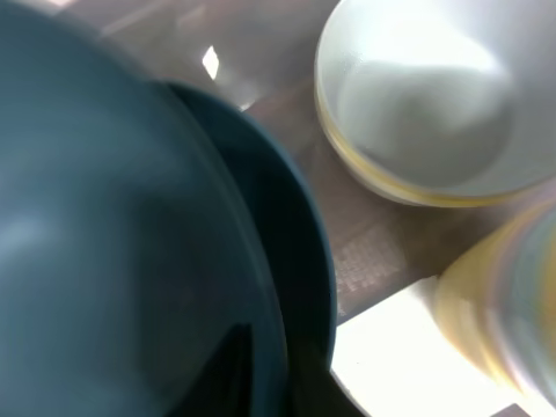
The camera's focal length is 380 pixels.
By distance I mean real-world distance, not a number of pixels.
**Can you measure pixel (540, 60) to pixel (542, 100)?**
Approximately 1.9 centimetres.

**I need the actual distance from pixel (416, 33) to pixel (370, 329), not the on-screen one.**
Approximately 16.1 centimetres.

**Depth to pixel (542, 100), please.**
Approximately 18.1 centimetres.

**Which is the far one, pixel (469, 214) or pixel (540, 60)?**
Pixel (469, 214).

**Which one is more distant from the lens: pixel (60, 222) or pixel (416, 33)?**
Pixel (416, 33).

